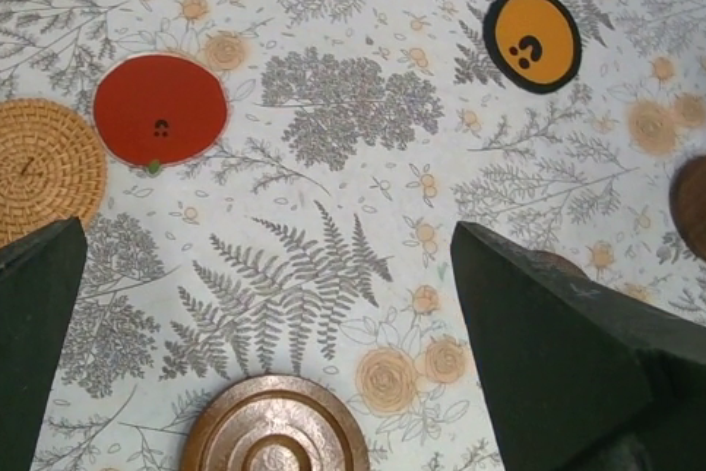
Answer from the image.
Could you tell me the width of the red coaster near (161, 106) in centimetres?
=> ~8cm
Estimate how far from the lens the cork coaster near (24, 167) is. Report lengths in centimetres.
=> ~38cm
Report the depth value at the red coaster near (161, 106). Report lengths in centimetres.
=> ~41cm
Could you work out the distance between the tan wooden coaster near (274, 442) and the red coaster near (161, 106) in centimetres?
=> ~22cm
